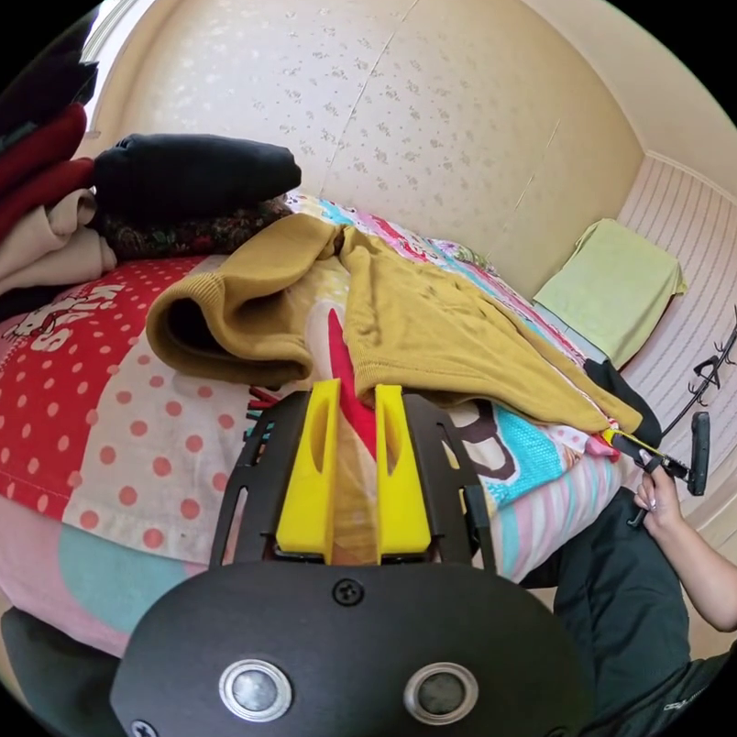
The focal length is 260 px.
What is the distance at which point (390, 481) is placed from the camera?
0.247 ft

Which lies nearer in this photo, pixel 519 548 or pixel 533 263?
pixel 519 548

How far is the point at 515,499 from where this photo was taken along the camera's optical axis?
154 mm

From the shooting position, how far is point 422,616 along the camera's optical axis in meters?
0.036

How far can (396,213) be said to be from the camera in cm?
145.8

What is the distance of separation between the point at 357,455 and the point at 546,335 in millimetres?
1025

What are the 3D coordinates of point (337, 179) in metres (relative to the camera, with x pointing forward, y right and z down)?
(1.261, -0.167, -1.089)

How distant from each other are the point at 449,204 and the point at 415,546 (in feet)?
6.176

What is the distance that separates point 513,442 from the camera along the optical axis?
19.2 cm

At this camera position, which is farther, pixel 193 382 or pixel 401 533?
pixel 193 382

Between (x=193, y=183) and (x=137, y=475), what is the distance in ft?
0.947

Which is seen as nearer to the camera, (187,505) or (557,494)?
(187,505)

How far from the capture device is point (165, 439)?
9.2 centimetres

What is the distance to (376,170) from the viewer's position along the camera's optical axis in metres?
1.266

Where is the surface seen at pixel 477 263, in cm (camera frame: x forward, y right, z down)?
(150.9, 69.3, -67.9)

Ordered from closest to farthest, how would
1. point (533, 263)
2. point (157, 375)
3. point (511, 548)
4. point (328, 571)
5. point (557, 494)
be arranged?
point (328, 571)
point (157, 375)
point (511, 548)
point (557, 494)
point (533, 263)

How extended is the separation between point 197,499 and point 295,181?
362 millimetres

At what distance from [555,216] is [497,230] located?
64.7 cm

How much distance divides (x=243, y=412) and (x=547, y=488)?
239 millimetres

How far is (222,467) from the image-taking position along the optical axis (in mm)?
98

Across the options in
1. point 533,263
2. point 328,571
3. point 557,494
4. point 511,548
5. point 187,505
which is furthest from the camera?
point 533,263

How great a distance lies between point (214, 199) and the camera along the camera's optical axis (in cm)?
23.5

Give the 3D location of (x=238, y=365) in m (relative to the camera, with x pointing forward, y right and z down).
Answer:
(0.142, -0.077, -0.003)
